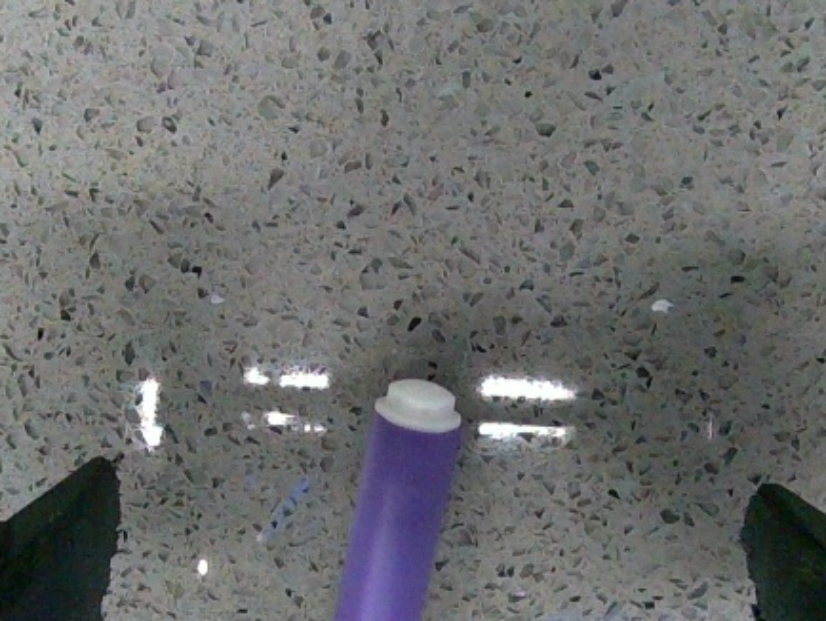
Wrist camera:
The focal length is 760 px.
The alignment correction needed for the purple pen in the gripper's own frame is 4mm left and 31mm down.
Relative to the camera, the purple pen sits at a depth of 127mm.
